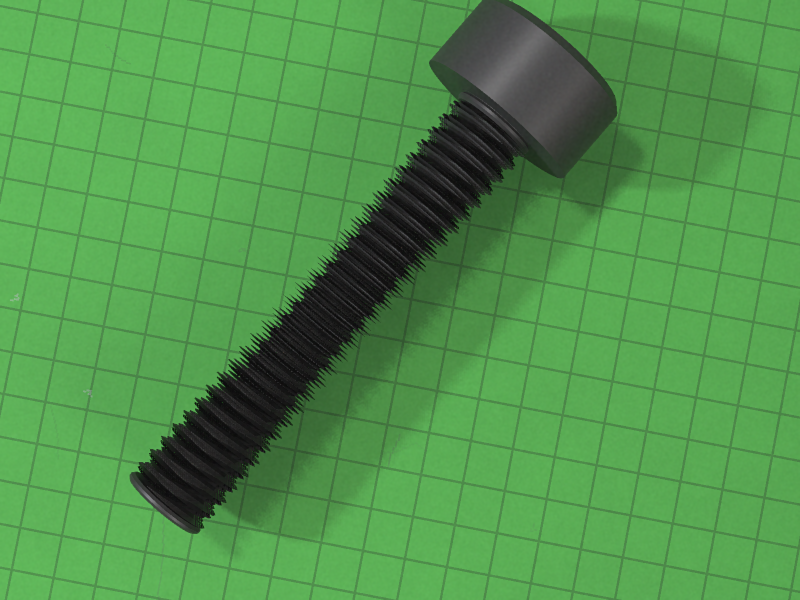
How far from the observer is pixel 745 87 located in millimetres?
386

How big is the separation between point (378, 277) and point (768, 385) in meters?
0.093

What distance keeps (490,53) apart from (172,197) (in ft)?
0.271

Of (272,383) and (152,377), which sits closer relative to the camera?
(272,383)

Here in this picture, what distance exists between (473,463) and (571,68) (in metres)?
0.092

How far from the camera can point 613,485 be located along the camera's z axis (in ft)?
1.255

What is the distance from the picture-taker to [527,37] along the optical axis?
34.9 cm

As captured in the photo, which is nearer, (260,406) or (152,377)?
(260,406)

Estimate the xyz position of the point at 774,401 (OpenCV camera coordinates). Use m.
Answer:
(0.084, 0.023, 0.383)

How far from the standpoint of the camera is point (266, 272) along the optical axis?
38.5 cm

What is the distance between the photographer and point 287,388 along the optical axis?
359 mm

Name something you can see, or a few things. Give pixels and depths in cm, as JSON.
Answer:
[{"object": "bolt", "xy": [489, 125], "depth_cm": 35.8}]

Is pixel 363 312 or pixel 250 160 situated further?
pixel 250 160

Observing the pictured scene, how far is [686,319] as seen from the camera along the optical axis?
15.11 inches

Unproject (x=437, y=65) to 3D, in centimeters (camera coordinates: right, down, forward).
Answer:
(0.8, -4.9, 36.2)

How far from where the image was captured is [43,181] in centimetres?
38.6

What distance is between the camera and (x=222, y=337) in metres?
0.384

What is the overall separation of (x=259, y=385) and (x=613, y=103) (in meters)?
0.094
